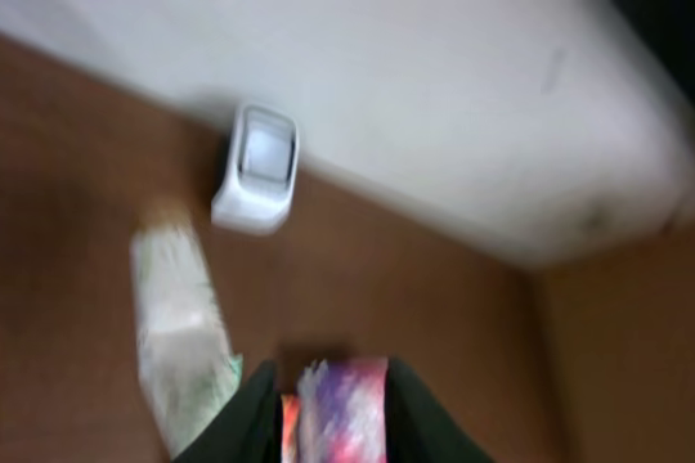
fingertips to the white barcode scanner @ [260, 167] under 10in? no
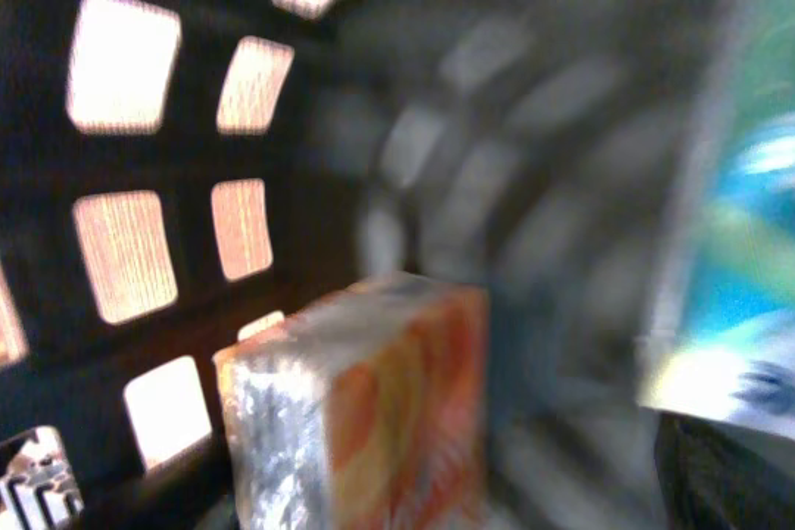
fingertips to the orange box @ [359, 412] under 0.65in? no
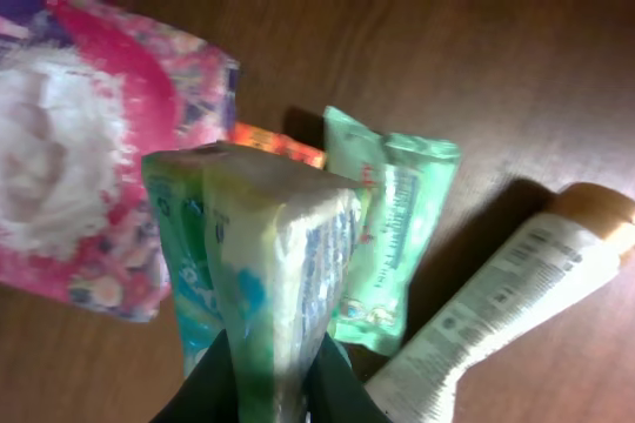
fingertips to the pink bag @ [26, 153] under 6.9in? yes
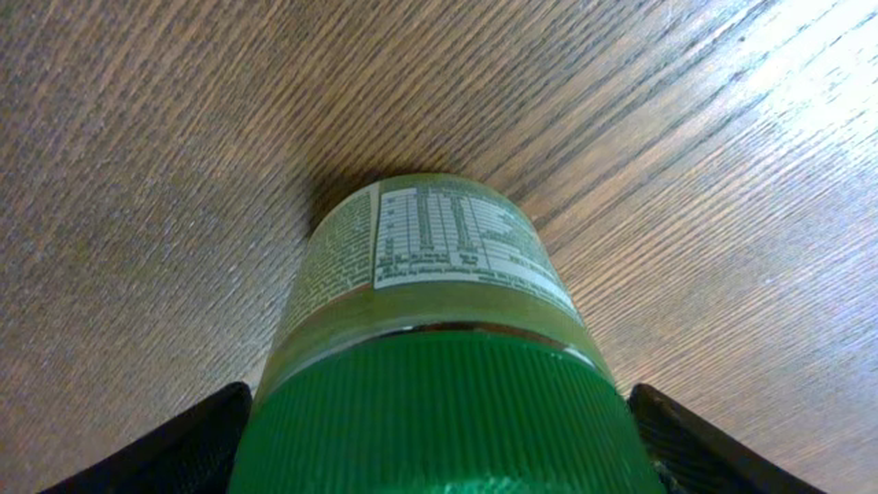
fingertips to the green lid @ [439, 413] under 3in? yes
